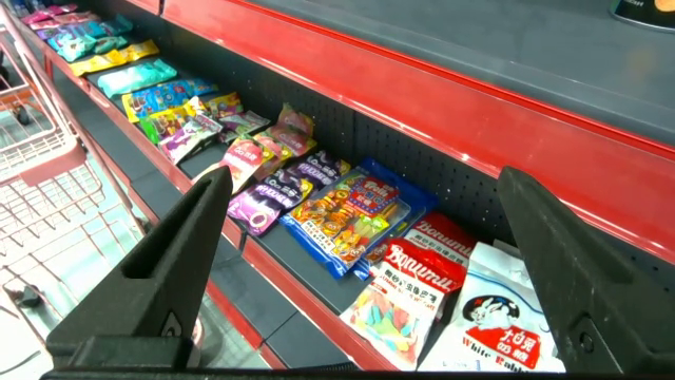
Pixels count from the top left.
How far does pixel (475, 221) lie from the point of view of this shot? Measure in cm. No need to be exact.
The camera is separated from pixel (475, 221) by 63 cm.
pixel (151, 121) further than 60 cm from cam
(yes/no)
Yes.
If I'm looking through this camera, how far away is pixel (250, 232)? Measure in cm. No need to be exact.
Measured from the camera, pixel (250, 232) is 63 cm away.
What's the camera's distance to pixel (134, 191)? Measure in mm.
The estimated depth of pixel (134, 191) from the camera is 1276 mm.
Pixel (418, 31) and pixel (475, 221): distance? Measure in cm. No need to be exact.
Going straight from pixel (418, 31) to pixel (475, 221) covers 48 cm.
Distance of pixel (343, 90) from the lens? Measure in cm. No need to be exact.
The distance between the lens and pixel (343, 90) is 23 cm.
